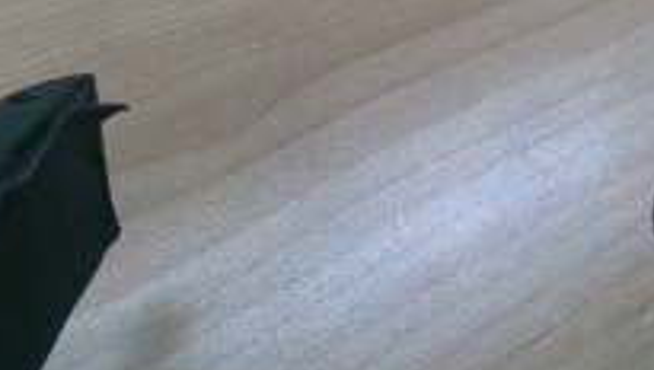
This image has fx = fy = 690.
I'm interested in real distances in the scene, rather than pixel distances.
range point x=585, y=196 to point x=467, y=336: 1.6 inches
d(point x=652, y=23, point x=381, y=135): 3.1 inches
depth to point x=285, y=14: 6.5 inches
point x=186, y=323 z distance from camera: 5.1 inches
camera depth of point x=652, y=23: 6.7 inches
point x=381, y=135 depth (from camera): 5.9 inches
